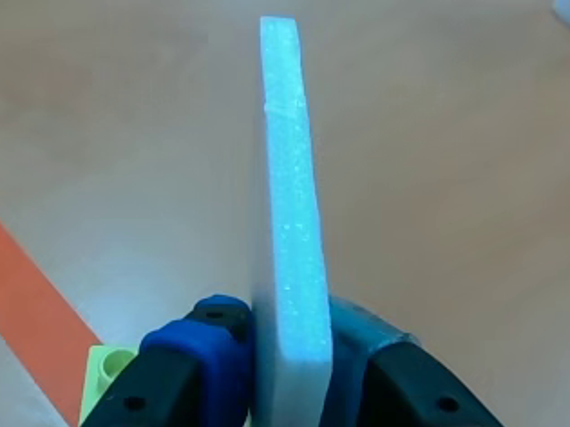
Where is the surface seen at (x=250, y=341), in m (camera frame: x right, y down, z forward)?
(-0.005, 0.019, 0.107)

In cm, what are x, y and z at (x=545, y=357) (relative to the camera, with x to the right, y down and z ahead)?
(6.9, 3.9, 19.3)

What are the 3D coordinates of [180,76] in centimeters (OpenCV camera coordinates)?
(-3.6, -4.6, 24.6)

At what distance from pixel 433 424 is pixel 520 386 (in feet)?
0.38

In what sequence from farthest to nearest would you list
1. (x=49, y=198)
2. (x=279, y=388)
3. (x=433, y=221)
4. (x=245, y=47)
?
(x=245, y=47) → (x=433, y=221) → (x=49, y=198) → (x=279, y=388)

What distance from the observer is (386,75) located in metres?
0.27

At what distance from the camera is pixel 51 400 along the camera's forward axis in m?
0.15

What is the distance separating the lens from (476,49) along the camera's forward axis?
0.30 m

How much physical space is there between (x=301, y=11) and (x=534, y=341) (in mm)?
159

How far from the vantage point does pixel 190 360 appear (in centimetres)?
9.4

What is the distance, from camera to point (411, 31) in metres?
0.30

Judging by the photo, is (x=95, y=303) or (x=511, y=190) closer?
(x=95, y=303)

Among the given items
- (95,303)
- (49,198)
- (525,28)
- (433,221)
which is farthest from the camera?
(525,28)

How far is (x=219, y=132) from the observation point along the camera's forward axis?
230 mm

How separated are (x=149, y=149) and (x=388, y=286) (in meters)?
0.08

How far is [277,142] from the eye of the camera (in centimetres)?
10.2

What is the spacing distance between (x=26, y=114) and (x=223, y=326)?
0.14 metres

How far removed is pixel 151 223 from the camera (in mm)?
197

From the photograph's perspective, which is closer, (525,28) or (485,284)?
(485,284)

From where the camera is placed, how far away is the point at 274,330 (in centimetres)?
8.1

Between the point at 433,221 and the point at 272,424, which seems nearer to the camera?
the point at 272,424

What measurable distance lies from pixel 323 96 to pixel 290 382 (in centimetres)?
18.5

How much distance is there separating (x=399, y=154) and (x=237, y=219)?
2.57 inches
